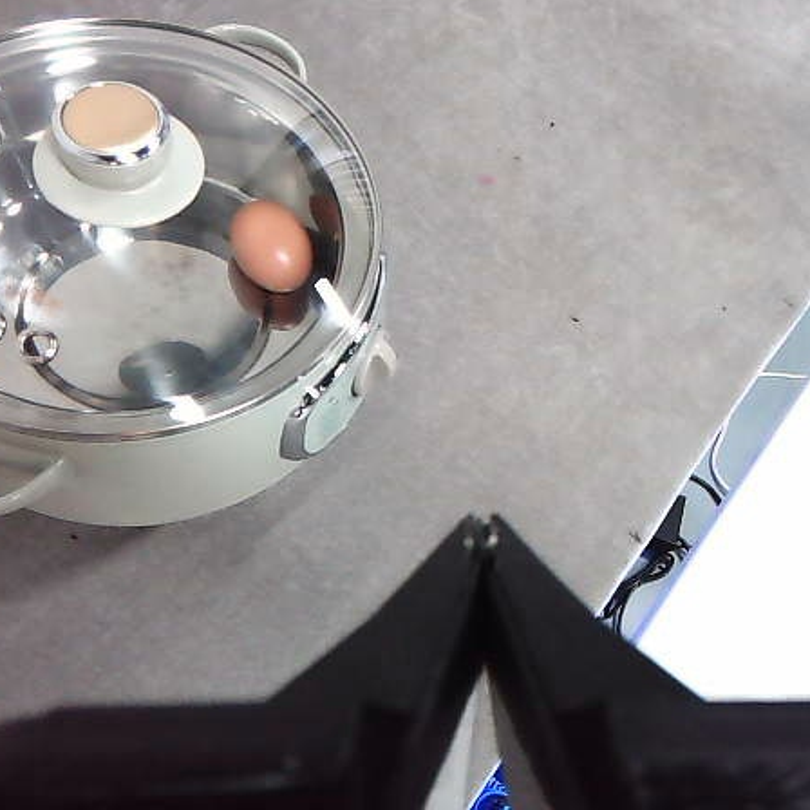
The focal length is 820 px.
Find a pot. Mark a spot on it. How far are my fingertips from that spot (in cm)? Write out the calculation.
Where the fingertips would meet: at (480, 542), depth ≈ 13.3 cm
Pot: at (163, 469), depth ≈ 36.0 cm
Ahead = object depth - fingertip depth = 36.0 - 13.3 = 22.7 cm
Right of the fingertips ≈ -13.9 cm
Down from the fingertips ≈ 1.3 cm
Total distance = √(ahead² + right² + down²) = √(22.7² + (-13.9)² + 1.3²) = 26.6 cm
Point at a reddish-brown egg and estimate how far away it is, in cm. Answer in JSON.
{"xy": [270, 244], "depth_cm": 45.3}
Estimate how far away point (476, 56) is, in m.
0.68
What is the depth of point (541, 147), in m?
0.65
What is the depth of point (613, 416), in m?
0.56
